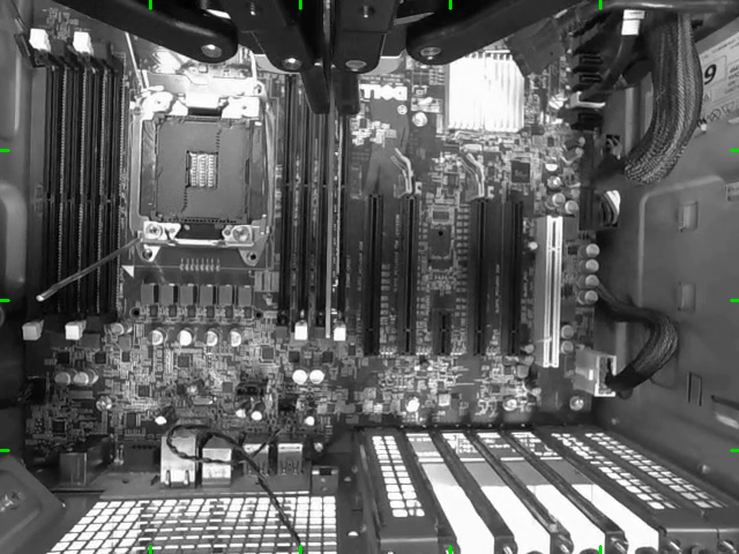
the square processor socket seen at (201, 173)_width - 0.049 m
